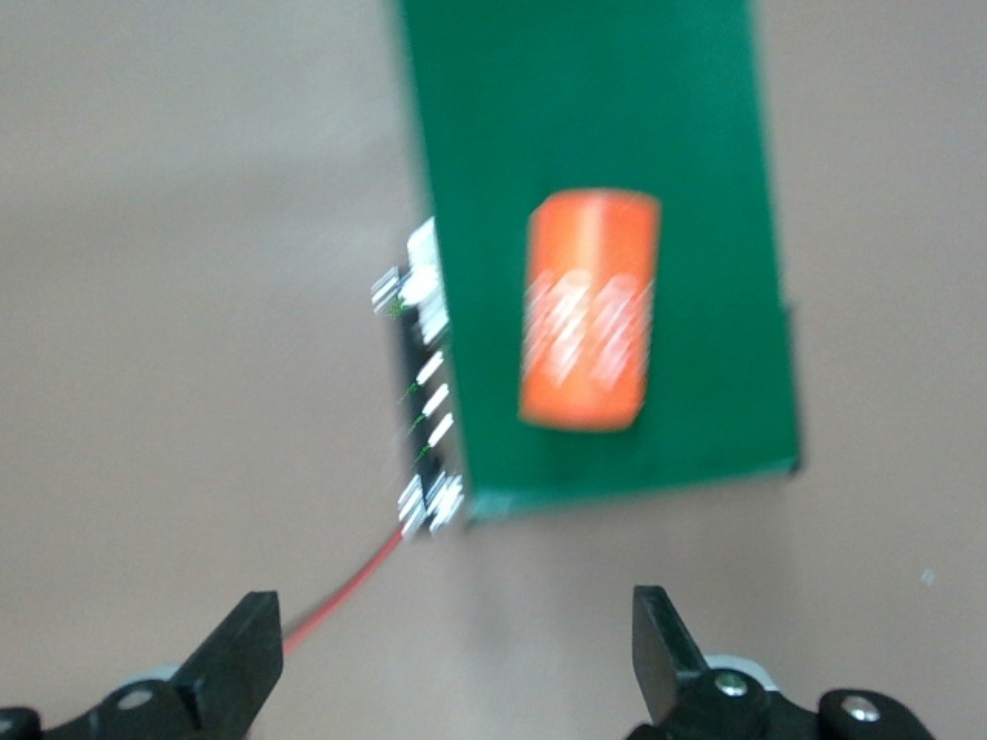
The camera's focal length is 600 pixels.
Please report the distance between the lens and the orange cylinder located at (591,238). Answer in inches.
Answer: 9.1 in
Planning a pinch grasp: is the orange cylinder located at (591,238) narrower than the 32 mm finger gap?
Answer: no
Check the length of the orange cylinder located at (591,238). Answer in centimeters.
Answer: 9.6 cm
